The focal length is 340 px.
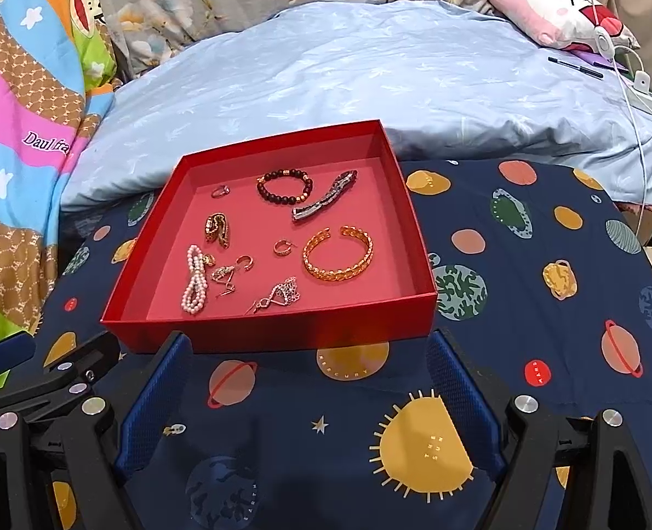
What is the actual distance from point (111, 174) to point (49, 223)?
0.133 metres

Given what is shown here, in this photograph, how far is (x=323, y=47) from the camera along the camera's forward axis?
0.661 meters

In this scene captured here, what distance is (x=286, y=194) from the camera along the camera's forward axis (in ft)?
1.192

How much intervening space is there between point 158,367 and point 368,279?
0.204 m

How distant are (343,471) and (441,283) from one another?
156 mm

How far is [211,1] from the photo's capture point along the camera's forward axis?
0.803 metres

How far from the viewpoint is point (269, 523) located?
0.520 ft

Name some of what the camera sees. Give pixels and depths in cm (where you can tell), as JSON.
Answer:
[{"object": "shallow red tray", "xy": [275, 336], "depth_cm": 22.0}, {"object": "dark bead bracelet", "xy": [284, 187]}, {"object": "pearl strand", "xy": [195, 286]}, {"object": "gold cuff bracelet", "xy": [338, 254]}, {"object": "pink plush", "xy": [560, 10]}, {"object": "dark blue planet cloth", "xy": [527, 295], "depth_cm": 23.3}]

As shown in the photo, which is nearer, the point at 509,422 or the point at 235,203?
the point at 509,422

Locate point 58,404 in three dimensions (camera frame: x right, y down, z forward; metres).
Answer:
(-0.087, 0.048, 0.079)

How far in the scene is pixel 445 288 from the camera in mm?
251

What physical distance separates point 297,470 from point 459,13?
1.173m

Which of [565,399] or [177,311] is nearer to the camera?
[565,399]

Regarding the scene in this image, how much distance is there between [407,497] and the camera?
0.158 meters

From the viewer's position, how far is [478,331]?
222 millimetres

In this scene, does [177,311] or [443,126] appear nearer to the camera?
[177,311]

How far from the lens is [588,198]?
292 millimetres

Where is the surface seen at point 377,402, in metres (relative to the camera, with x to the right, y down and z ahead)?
(0.033, 0.088, 0.203)
